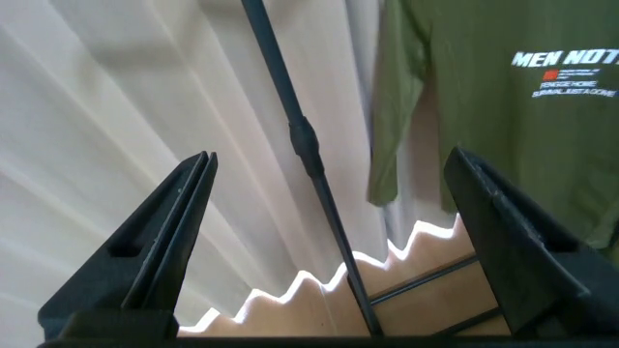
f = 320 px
**Question:** How far back is the spot at <427, 206> relative to the spot at <242, 252>, as seen by the camera?
**Answer:** The spot at <427, 206> sits 15 cm further back.

**Question:** Give me the range from the camera to the spot at <449, 289>.
**Answer:** Approximately 97 cm.

**Question:** Which one is more distant from the lens: the spot at <236, 67> or the spot at <232, 264>?
**Answer:** The spot at <232, 264> sits farther back.

**Question:** From the camera, how far is the spot at <307, 233>?
**Answer:** Estimated at 88 cm.

**Question:** How far off is the spot at <575, 79> from whoever took this picture?
**Answer:** Approximately 38 cm.

**Question:** Please compute the straight-line distance between the spot at <449, 289> and the spot at <427, 206>.
**Answer:** Just about 26 cm.

